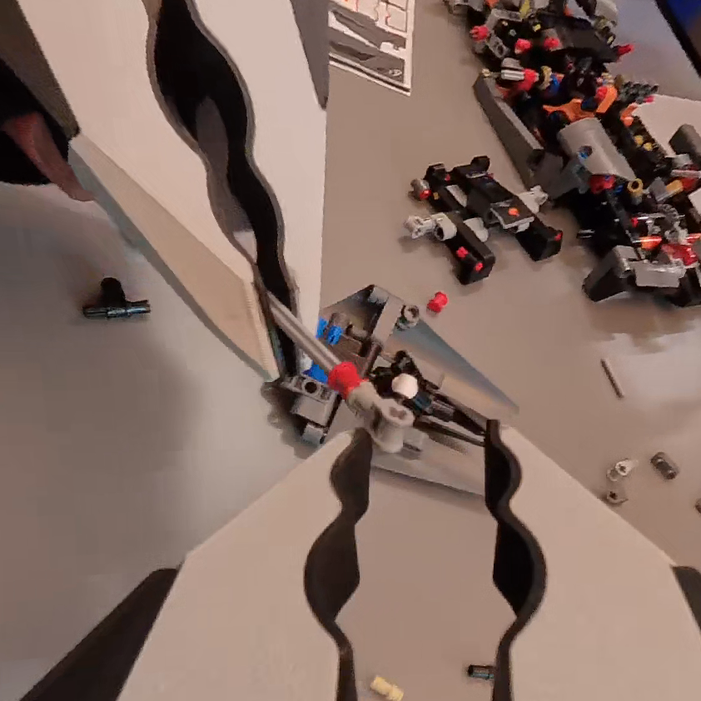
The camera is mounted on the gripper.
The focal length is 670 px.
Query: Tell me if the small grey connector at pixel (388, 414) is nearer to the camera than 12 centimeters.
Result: no
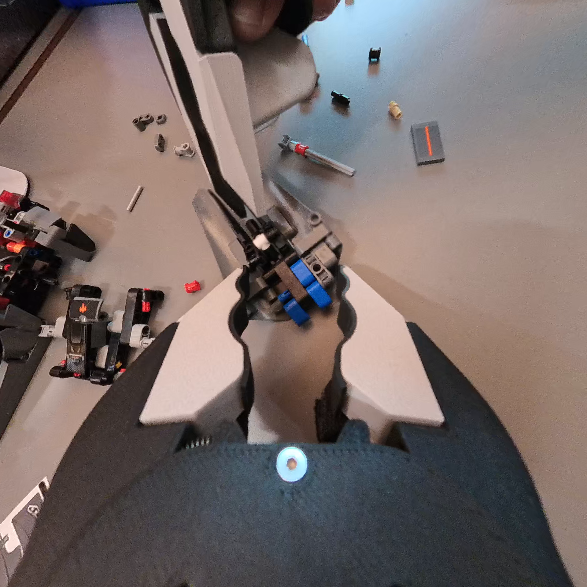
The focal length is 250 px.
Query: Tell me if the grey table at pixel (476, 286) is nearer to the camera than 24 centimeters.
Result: yes
